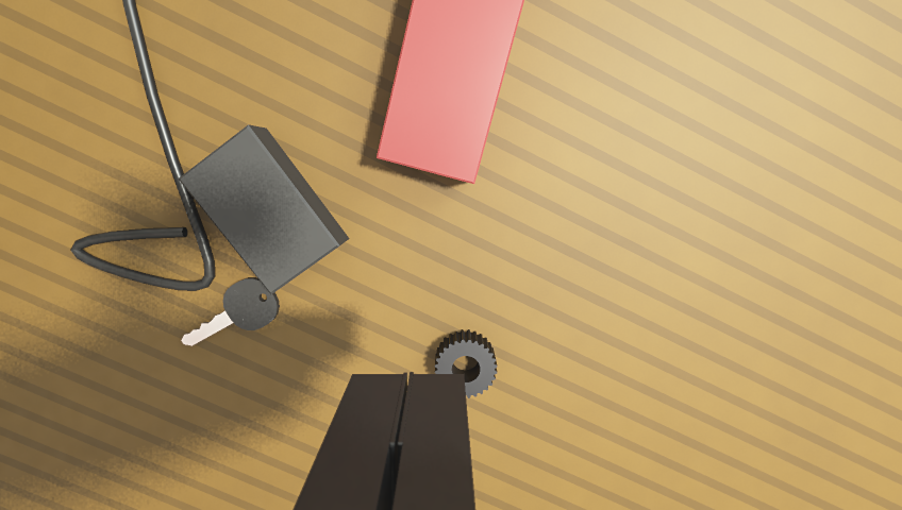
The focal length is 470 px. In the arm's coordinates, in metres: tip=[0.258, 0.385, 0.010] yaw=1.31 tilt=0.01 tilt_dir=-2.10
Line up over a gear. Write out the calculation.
Gear: at (468, 347)
Going straight down, the gripper lands at: (428, 300)
Error right in the image ≈ 0.019 m
Error up in the image ≈ -0.019 m
Image right, in the arm's axes = (cos(yaw), sin(yaw)) = (cos(1.31), sin(1.31)) = (0.258, 0.966)
Image up, in the arm's axes = (-sin(yaw), cos(yaw)) = (-0.966, 0.258)
Move = error right × image right + error up × image up = 0.019 × (0.258, 0.966) + (-0.019) × (-0.966, 0.258) = (0.023, 0.013) m
New position = tip + move = (0.258, 0.385) + (0.023, 0.013) = (0.281, 0.398) m
Distance to move = √(0.023² + 0.013²) = 0.026 m
Lined up already (within 0.02 m)? 0.026 ≥ 0.02, so no
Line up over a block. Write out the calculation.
Block: at (264, 207)
Going straight down, the gripper lands at: (428, 300)
Error right in the image ≈ -0.069 m
Error up in the image ≈ 0.048 m
Image right, in the arm's axes = (cos(yaw), sin(yaw)) = (cos(1.31), sin(1.31)) = (0.258, 0.966)
Image up, in the arm's axes = (-sin(yaw), cos(yaw)) = (-0.966, 0.258)
Move = error right × image right + error up × image up = -0.069 × (0.258, 0.966) + 0.048 × (-0.966, 0.258) = (-0.064, -0.054) m
New position = tip + move = (0.258, 0.385) + (-0.064, -0.054) = (0.194, 0.331) m
Distance to move = √((-0.064)² + (-0.054)²) = 0.084 m
Lined up already (within 0.02 m)? 0.084 ≥ 0.02, so no
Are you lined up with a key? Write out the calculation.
Key: at (239, 310)
Going straight down, the gripper lands at: (428, 300)
Error right in the image ≈ -0.091 m
Error up in the image ≈ -0.004 m
Image right, in the arm's axes = (cos(yaw), sin(yaw)) = (cos(1.31), sin(1.31)) = (0.258, 0.966)
Image up, in the arm's axes = (-sin(yaw), cos(yaw)) = (-0.966, 0.258)
Move = error right × image right + error up × image up = -0.091 × (0.258, 0.966) + (-0.004) × (-0.966, 0.258) = (-0.020, -0.089) m
New position = tip + move = (0.258, 0.385) + (-0.020, -0.089) = (0.238, 0.296) m
Distance to move = √((-0.020)² + (-0.089)²) = 0.091 m
Lined up (within 0.02 m)? 0.091 ≥ 0.02, so no
